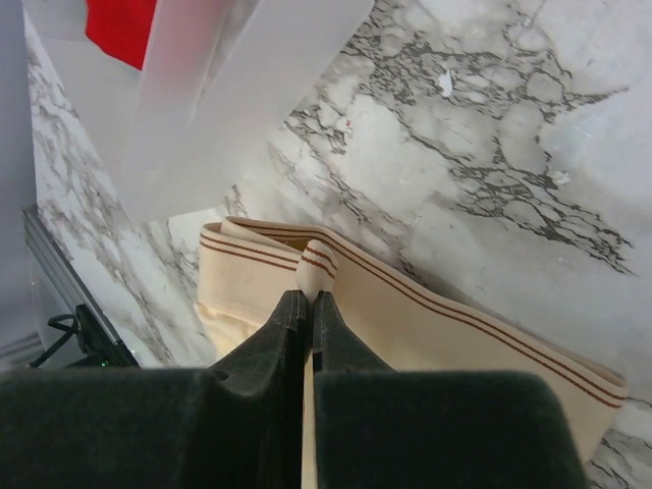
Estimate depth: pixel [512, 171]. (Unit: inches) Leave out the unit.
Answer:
5.8
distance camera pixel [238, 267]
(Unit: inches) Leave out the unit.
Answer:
7.1
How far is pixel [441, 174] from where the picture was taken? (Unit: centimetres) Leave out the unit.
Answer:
16.5
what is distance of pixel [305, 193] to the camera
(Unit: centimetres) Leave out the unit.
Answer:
21.7
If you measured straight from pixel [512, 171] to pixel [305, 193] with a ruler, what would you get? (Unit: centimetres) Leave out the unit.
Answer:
10.7
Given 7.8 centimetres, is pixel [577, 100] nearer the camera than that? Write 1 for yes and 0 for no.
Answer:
0
